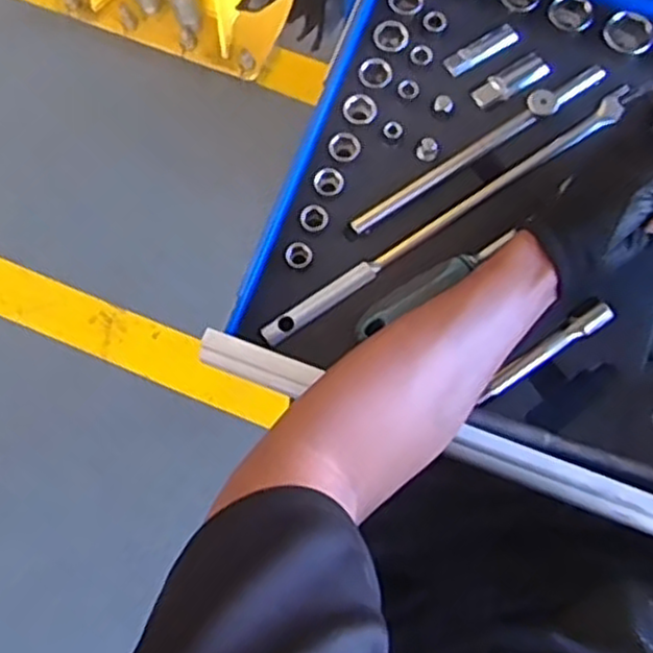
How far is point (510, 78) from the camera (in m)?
0.610
